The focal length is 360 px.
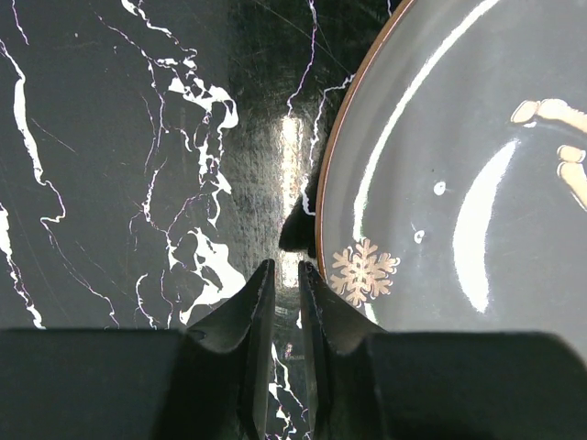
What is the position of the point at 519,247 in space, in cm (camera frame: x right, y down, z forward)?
(8.2, 0.9, 12.9)

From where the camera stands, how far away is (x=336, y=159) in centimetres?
12.7

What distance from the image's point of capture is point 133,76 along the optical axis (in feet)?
0.47

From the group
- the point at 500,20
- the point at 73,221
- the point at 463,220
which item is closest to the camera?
the point at 500,20

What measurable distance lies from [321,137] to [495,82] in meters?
0.06

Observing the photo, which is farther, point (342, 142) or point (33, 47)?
point (33, 47)

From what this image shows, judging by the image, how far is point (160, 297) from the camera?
18.8 centimetres

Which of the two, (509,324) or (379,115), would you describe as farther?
(509,324)

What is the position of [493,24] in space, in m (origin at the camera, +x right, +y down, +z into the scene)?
(0.060, -0.060, 0.107)

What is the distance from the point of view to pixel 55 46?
14.6 cm

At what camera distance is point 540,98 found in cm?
11.1

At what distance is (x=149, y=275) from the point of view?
18.4 cm

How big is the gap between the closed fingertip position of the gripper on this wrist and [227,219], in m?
0.04

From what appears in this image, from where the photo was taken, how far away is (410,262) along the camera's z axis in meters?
0.14

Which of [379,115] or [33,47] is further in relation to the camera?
[33,47]

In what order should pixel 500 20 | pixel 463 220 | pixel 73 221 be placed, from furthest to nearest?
pixel 73 221 > pixel 463 220 > pixel 500 20

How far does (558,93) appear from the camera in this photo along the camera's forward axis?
109 mm

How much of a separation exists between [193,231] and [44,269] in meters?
0.10

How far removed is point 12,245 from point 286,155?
0.542 ft

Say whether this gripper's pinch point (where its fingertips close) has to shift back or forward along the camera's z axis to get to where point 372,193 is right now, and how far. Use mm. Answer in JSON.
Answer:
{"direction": "back", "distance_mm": 20}

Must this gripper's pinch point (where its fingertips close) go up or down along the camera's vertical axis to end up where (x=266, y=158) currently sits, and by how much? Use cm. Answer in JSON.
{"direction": "up", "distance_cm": 4.6}

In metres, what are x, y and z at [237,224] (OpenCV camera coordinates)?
(-0.026, 0.000, 0.162)

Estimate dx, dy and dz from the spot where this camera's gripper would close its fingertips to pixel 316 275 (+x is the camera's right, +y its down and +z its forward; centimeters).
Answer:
(0.9, -0.2, -2.7)

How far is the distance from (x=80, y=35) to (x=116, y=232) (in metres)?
0.09

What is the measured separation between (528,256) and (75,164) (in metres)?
0.20

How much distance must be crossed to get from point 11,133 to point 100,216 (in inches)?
2.18

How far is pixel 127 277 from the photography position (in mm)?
187
